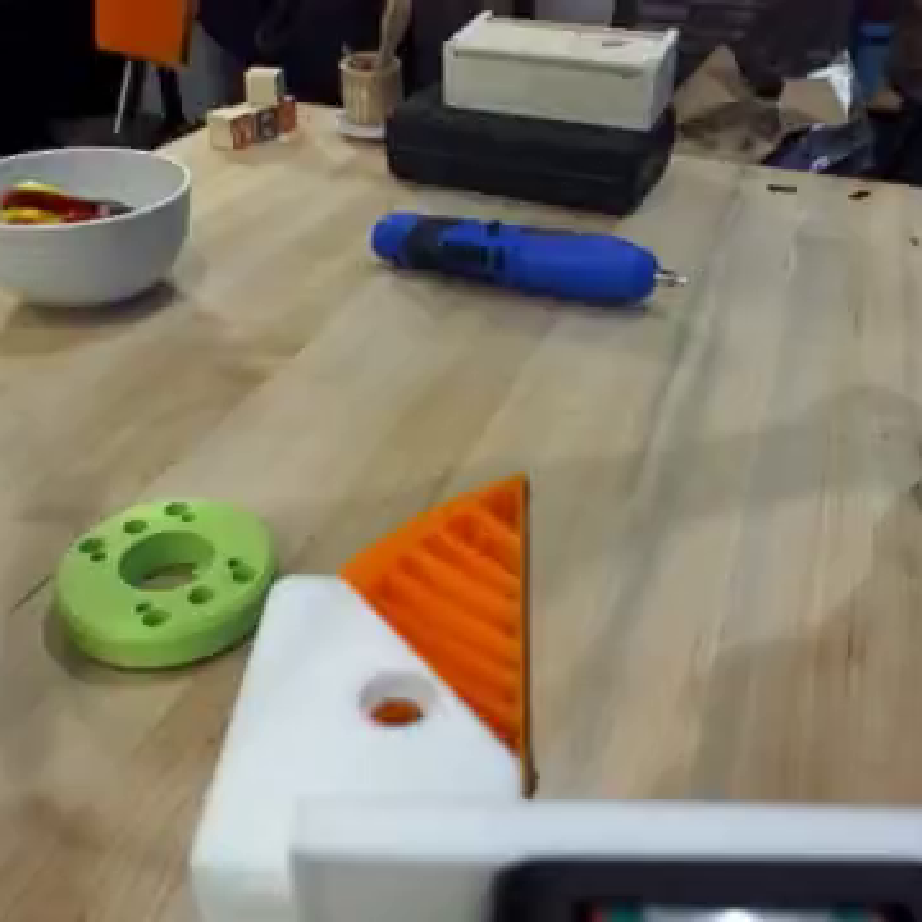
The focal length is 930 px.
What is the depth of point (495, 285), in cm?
66.8
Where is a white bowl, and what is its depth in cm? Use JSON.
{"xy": [85, 265], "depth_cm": 56.5}
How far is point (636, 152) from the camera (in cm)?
76.0
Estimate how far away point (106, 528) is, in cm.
40.4
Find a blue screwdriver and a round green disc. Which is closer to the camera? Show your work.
Blue screwdriver: pixel (562, 265), depth ≈ 62.9 cm
Round green disc: pixel (165, 577), depth ≈ 40.6 cm
Comparison: 40.6 < 62.9
Closer: round green disc
